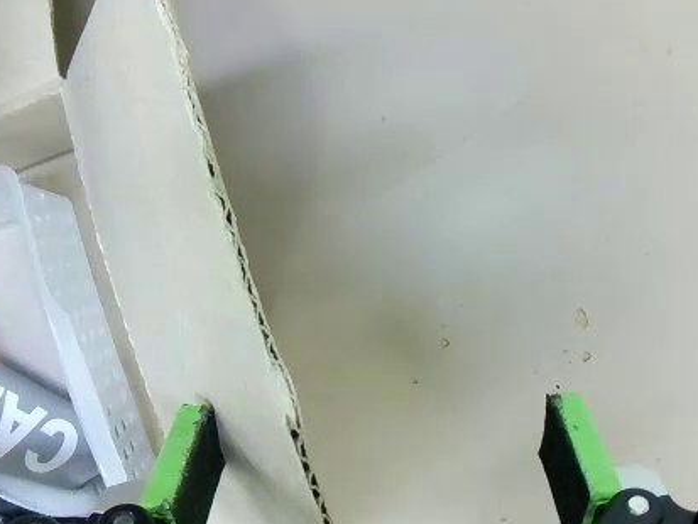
Estimate the camera's range to the surface at (88, 225). Measure in cm. -> Roughly 30.6cm.
Can you tell how far the surface at (332, 134) is from the camera? Measure in cm. -> 30.7cm from the camera.
What's the camera depth reading for the surface at (418, 141)? Measure in cm. -> Estimated at 30.8cm.
Give me the range from the camera to the surface at (235, 132). Measure in cm. -> It's 30.6cm away.
How far away from the viewer does the surface at (12, 323) sit? Measure in cm. -> The depth is 31.0cm.
Judging from the image, how far is the surface at (418, 141) from the surface at (88, 225)? Measure in cm. -> Close to 17.9cm.
